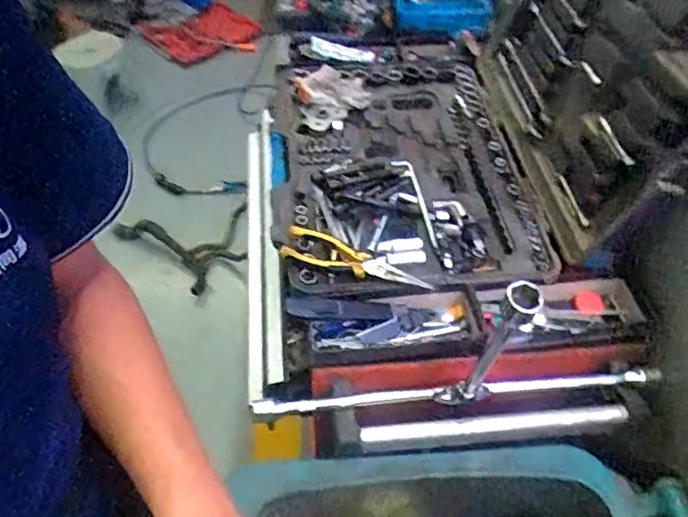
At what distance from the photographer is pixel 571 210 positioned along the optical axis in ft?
2.46

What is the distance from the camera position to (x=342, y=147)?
85.1cm

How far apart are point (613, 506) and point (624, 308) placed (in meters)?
0.23

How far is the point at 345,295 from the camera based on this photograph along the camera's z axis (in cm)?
68.4

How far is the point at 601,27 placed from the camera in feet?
2.43

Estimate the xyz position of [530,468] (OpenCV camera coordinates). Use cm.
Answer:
(21.7, 24.4, 64.8)

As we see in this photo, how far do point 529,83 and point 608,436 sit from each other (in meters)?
0.52

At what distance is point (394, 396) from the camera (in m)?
0.67

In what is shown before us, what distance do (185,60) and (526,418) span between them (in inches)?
93.46

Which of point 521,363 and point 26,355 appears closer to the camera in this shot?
point 26,355

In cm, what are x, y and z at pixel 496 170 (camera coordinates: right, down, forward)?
(23.7, -13.5, 86.2)

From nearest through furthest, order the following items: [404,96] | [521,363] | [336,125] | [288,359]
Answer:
1. [521,363]
2. [288,359]
3. [336,125]
4. [404,96]

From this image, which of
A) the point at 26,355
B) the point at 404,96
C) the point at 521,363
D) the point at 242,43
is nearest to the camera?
the point at 26,355

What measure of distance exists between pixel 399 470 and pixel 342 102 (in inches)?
22.27

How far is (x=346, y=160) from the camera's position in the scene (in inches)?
32.96

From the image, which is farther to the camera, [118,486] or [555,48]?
[555,48]

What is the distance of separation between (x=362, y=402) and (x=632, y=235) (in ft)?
1.26

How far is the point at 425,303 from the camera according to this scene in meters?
0.70

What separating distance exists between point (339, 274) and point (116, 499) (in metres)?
0.36

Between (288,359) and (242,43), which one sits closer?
(288,359)

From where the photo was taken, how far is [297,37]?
105.8 cm

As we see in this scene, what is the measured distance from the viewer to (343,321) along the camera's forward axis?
0.67 m

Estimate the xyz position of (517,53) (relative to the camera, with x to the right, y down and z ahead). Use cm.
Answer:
(28.4, -33.5, 91.3)
